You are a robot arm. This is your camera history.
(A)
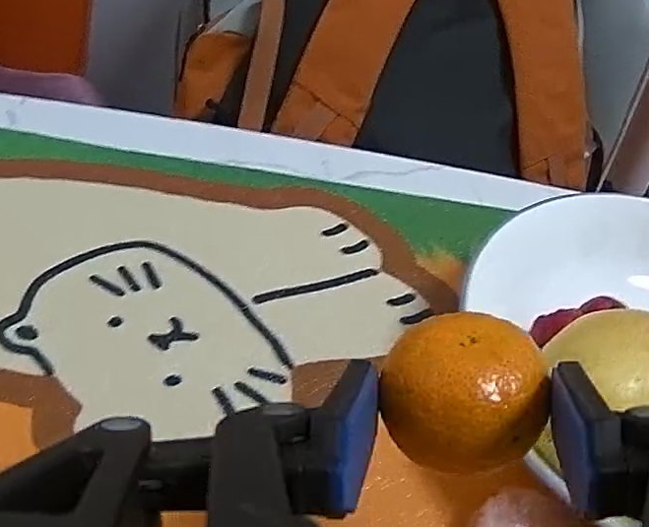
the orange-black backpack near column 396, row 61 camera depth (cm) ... 59.2
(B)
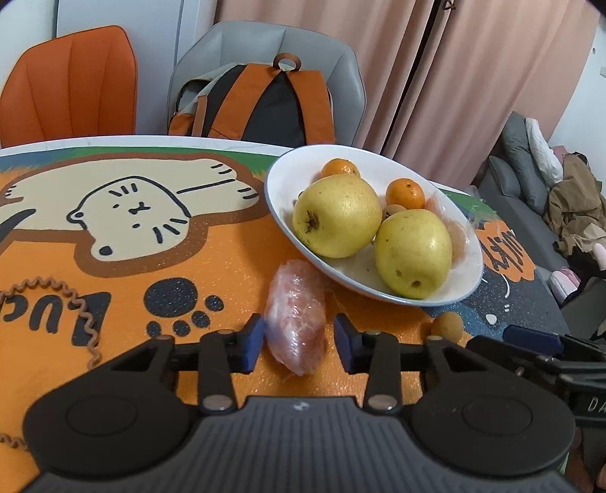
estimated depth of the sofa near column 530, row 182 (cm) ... 137.6
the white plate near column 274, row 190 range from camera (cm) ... 21.6
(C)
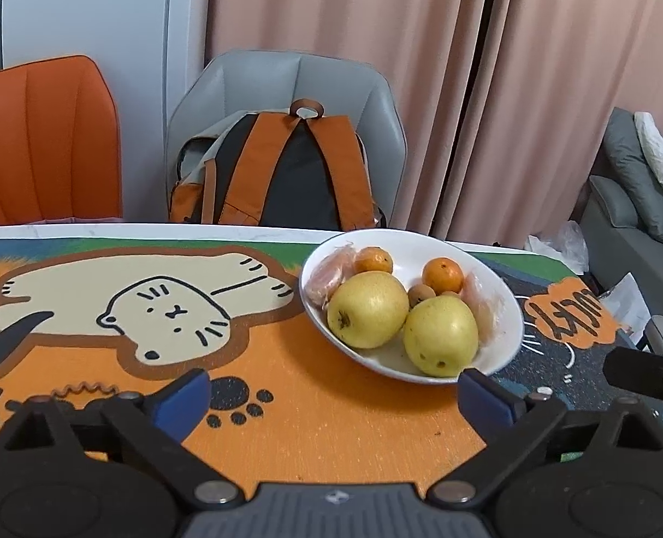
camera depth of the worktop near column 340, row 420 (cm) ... 28.4
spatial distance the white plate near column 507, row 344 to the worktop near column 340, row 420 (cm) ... 16.0
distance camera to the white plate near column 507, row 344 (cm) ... 32.7
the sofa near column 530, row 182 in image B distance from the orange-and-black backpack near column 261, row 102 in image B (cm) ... 185.2
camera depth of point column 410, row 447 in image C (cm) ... 27.1
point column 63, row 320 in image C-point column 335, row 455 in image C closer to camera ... point column 335, row 455 in image C
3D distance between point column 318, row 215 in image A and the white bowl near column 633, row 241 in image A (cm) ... 15.8
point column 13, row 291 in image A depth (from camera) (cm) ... 30.0
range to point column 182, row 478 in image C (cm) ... 6.1
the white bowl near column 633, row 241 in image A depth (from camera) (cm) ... 33.8
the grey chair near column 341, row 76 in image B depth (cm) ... 57.6
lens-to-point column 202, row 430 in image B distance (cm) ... 4.9
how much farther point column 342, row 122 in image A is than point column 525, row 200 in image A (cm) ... 17.2
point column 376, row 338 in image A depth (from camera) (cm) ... 31.1
